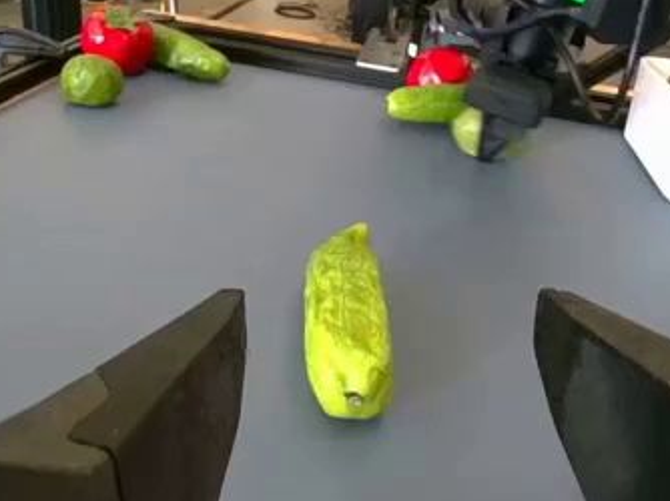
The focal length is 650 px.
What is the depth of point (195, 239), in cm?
40.9
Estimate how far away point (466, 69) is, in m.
0.666
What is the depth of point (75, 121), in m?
0.552
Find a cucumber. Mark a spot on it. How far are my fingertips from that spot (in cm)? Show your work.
Where the fingertips would meet: pixel (395, 316), depth ≈ 11.0 cm
Cucumber: pixel (183, 55), depth ≈ 67.6 cm
Ahead = object depth - fingertip depth = 67.6 - 11.0 = 56.6 cm
Right of the fingertips ≈ -16.8 cm
Down from the fingertips ≈ -17.3 cm
Straight-line distance = √(ahead² + right² + down²) = √(56.6² + (-16.8)² + (-17.3)²) = 61.5 cm
